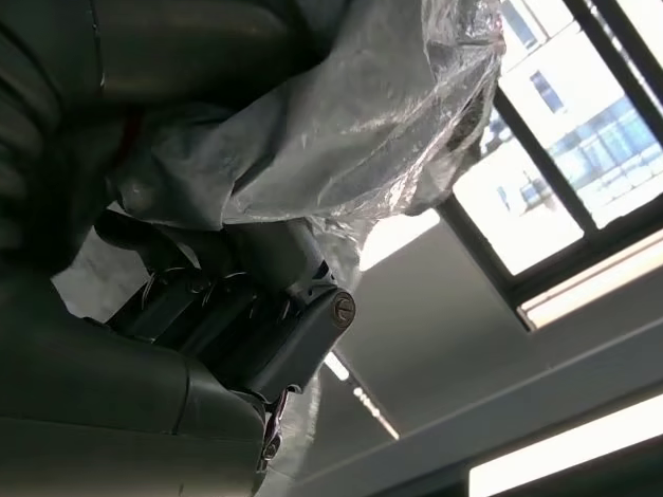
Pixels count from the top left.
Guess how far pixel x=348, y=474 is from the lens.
That's 4.21 meters.
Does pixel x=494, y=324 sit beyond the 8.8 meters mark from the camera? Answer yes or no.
no
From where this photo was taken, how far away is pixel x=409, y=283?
Roughly 3.89 meters from the viewpoint.
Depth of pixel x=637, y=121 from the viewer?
It's about 3.43 meters away.
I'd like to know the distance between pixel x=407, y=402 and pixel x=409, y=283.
approx 1.11 meters
